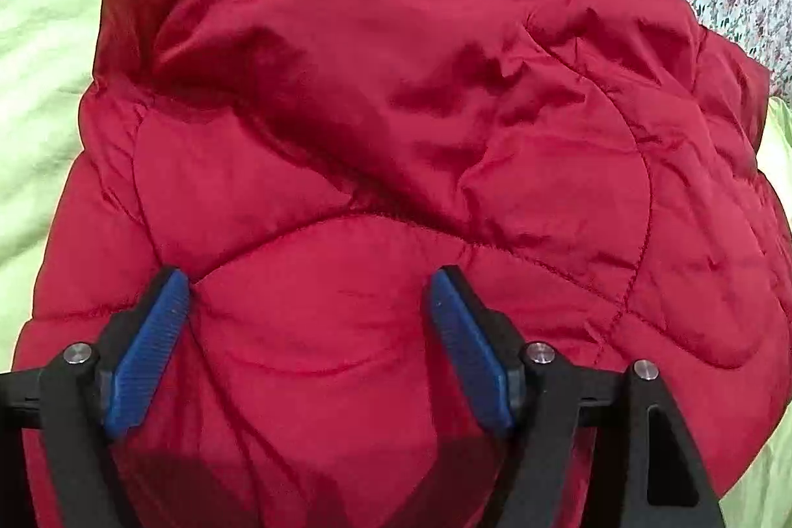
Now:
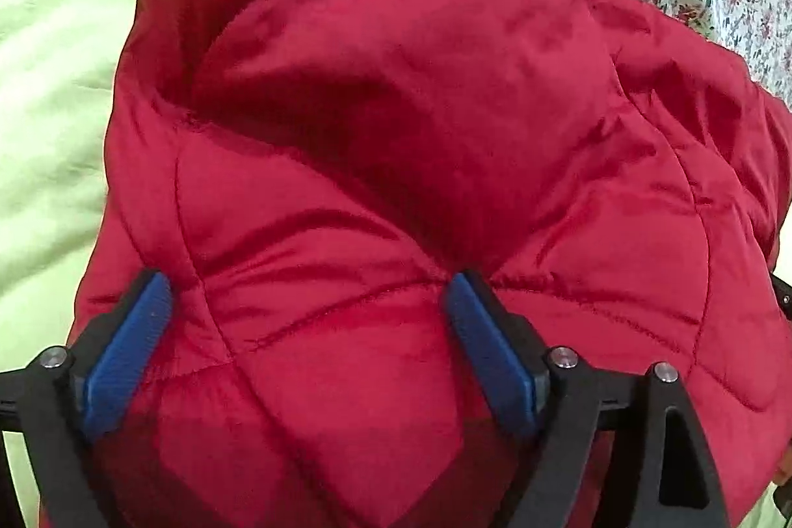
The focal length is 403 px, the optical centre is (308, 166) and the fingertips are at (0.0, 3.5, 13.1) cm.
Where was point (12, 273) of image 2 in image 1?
[6, 251]
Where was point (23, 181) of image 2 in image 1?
[15, 175]
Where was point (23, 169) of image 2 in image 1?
[14, 165]
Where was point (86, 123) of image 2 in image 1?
[68, 123]
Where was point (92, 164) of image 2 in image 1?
[72, 156]
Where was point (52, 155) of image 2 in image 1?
[39, 151]
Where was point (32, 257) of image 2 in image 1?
[22, 237]
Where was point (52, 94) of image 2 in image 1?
[39, 102]
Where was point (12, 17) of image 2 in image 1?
[2, 41]
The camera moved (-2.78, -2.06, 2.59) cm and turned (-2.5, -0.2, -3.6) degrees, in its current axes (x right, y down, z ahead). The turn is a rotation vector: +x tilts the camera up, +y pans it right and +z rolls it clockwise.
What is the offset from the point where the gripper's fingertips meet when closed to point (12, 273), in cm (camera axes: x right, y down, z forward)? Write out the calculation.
Same point in image 1: (6, 251)
Lens distortion: too large to triangulate
Depth ≈ 14.2 cm
Right of the camera ≈ -13.5 cm
Down from the camera ≈ 4.9 cm
From the fingertips = (right, down, depth) - fingertips = (-13.5, 4.9, 14.2) - (0.0, 3.5, 13.1) = (-13.5, 1.4, 1.1) cm
Between the fingers? no
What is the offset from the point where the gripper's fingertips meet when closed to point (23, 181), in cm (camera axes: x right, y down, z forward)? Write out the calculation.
Same point in image 1: (15, 175)
Lens distortion: too large to triangulate
Depth ≈ 15.7 cm
Right of the camera ≈ -13.6 cm
Down from the camera ≈ 0.7 cm
From the fingertips = (right, down, depth) - fingertips = (-13.6, 0.7, 15.7) - (0.0, 3.5, 13.1) = (-13.6, -2.8, 2.6) cm
Between the fingers? no
